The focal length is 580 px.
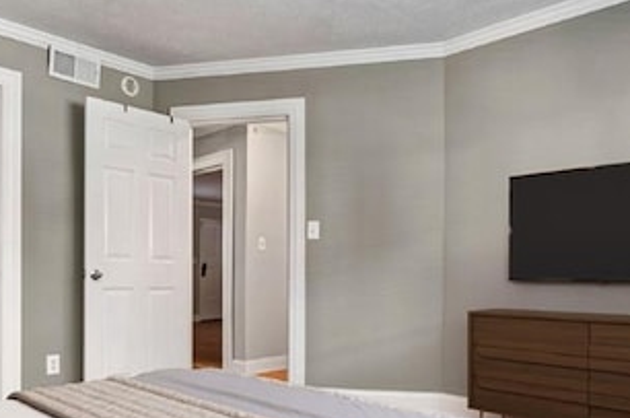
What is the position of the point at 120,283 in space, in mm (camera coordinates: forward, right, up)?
(3853, -1337, -512)

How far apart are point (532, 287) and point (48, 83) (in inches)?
131

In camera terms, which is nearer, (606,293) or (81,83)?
(606,293)

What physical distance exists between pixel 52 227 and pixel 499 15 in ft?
10.1

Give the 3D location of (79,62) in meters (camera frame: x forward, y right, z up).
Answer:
(3.97, -1.60, 0.96)

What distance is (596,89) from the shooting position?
3541mm

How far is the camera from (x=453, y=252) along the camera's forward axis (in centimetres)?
397

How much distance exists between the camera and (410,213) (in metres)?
4.09

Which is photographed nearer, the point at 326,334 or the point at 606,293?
the point at 606,293

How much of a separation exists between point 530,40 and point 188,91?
7.62ft

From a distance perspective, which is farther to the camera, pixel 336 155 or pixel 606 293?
pixel 336 155

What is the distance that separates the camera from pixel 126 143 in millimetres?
3991

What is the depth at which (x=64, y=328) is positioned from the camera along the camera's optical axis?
12.2 feet

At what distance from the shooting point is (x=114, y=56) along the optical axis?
418cm

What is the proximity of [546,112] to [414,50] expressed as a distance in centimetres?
99

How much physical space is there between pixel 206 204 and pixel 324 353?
21.1 feet

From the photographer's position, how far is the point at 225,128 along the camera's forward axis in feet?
20.0

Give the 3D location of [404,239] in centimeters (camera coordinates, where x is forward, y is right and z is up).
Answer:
(408, 60, -23)

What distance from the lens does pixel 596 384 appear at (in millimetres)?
2929

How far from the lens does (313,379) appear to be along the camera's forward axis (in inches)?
160

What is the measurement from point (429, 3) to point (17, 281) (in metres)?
2.96
